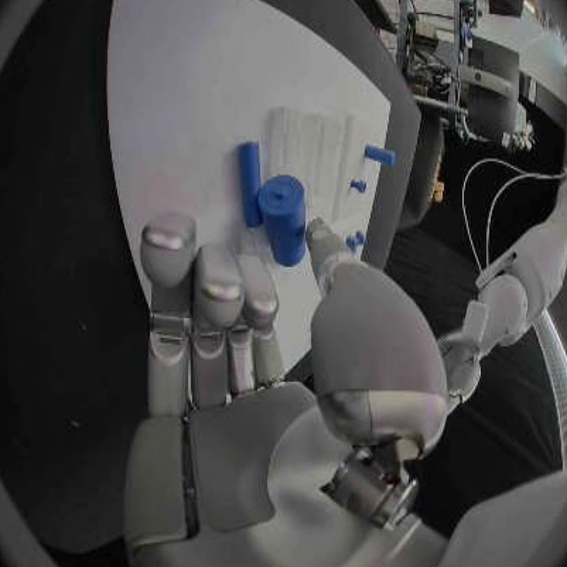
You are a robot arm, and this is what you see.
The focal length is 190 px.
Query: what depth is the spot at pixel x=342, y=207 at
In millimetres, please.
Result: From the viewpoint of this photo, the spot at pixel x=342, y=207 is 243 mm away.
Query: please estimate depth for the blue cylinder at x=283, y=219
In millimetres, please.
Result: The camera is separated from the blue cylinder at x=283, y=219 by 125 mm.
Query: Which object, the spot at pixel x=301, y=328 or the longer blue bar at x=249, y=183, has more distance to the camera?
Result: In this photo, of the spot at pixel x=301, y=328 and the longer blue bar at x=249, y=183, the more distant one is the spot at pixel x=301, y=328.
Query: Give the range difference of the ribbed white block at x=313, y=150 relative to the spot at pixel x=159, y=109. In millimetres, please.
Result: The ribbed white block at x=313, y=150 is more remote from the camera than the spot at pixel x=159, y=109 by 89 mm.
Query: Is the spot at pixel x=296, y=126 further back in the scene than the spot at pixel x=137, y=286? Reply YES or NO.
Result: YES
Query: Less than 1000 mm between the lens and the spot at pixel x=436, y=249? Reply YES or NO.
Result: NO
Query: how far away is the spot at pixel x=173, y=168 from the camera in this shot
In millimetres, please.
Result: In this image, the depth of the spot at pixel x=173, y=168 is roughly 94 mm.
